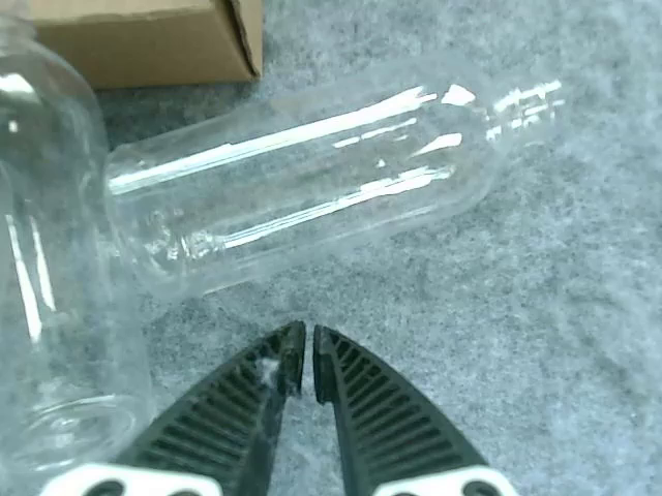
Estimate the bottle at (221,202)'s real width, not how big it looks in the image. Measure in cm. 4.9 centimetres
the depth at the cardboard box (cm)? 11.9 centimetres
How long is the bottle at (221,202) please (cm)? 14.1 centimetres
